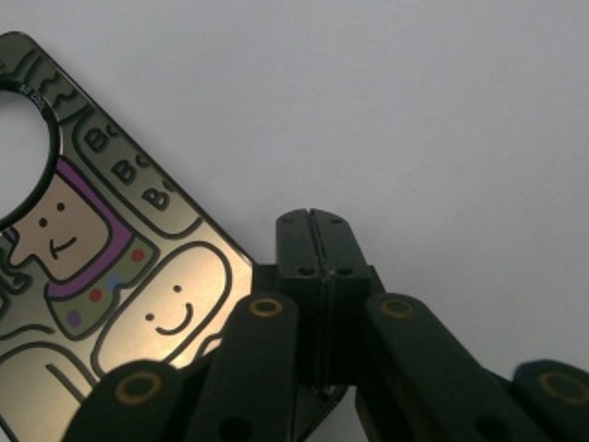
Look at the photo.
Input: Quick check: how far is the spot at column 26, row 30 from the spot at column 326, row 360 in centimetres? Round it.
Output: 17 centimetres.
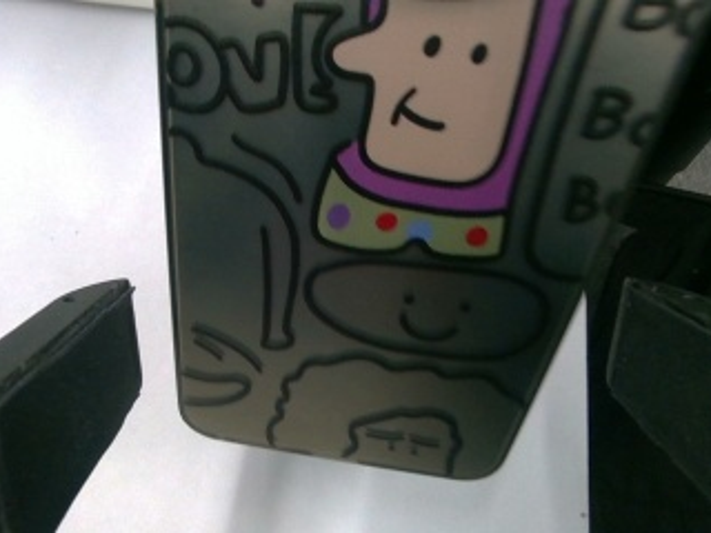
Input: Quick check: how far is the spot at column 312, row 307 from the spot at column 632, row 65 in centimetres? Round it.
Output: 6 centimetres.
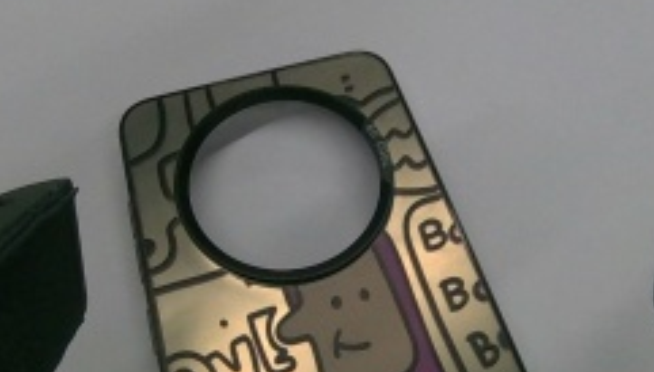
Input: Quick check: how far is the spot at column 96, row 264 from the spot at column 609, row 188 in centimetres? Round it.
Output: 14 centimetres.
